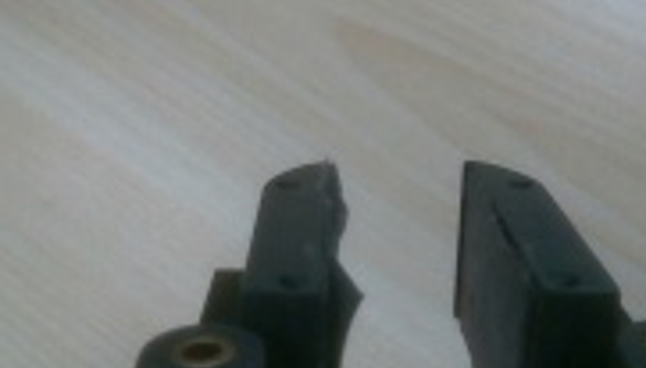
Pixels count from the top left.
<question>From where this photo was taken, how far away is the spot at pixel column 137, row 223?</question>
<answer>Roughly 17.0 centimeters from the viewpoint.</answer>
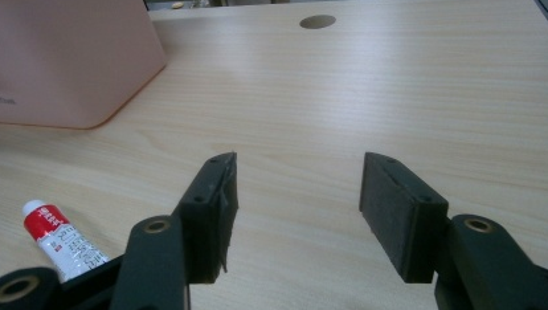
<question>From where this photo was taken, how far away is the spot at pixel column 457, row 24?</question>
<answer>Roughly 29.3 centimeters from the viewpoint.</answer>
